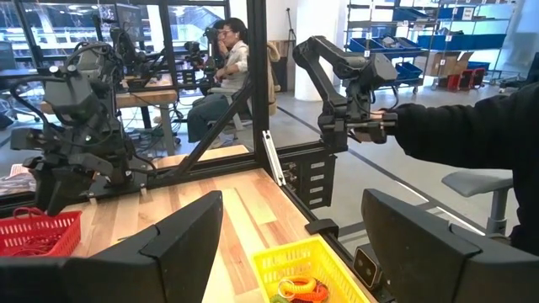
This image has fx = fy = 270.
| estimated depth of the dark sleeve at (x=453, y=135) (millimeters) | 503 |
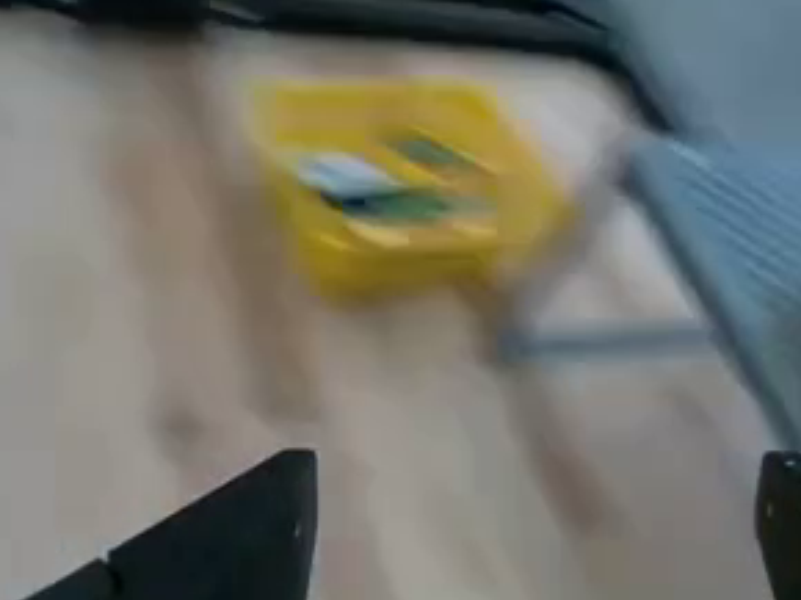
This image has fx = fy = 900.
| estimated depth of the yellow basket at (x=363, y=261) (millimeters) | 458 |
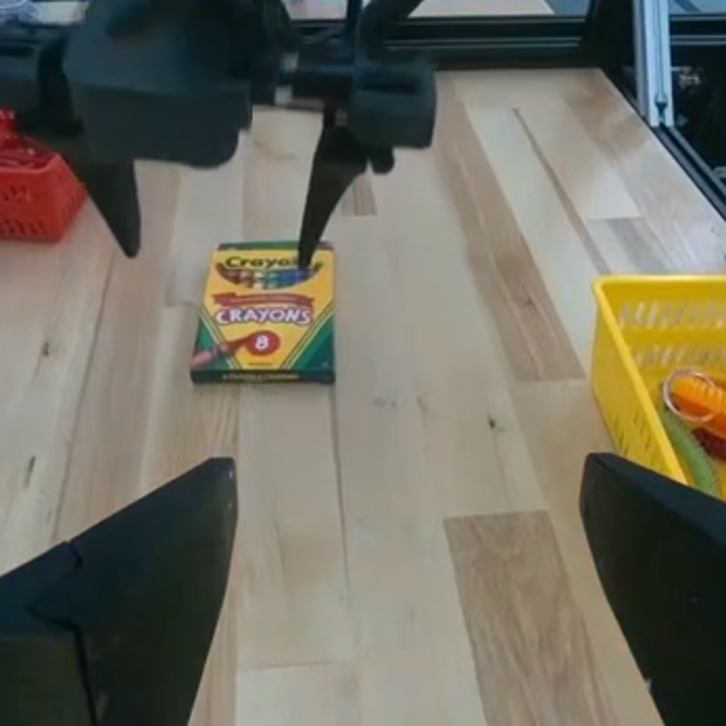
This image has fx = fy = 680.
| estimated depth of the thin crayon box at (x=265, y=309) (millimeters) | 365 |
